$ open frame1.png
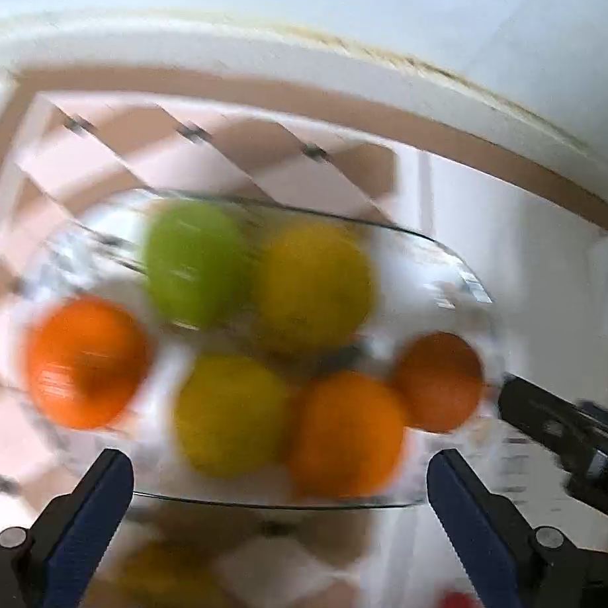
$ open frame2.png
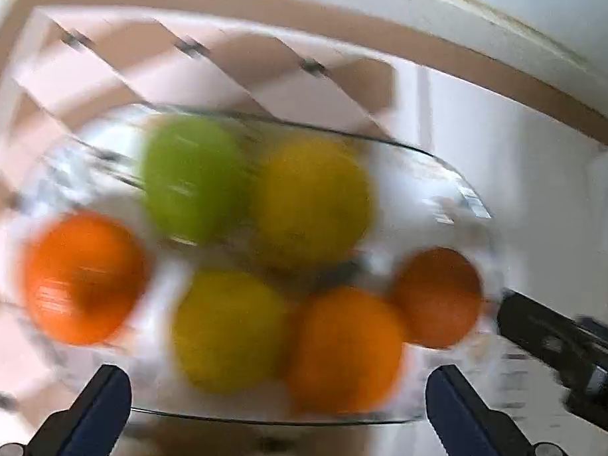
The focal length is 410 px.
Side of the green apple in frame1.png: left.
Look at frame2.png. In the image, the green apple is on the left.
